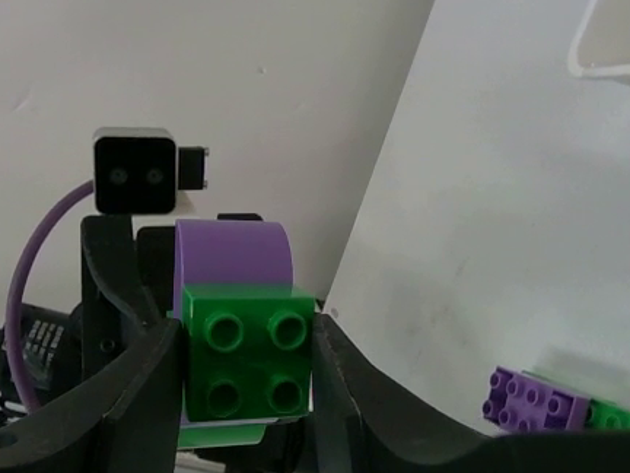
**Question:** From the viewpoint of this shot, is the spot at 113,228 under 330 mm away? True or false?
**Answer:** true

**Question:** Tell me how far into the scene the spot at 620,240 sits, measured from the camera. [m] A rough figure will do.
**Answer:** approx. 0.33 m

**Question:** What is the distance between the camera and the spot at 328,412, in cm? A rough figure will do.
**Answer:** approx. 10 cm

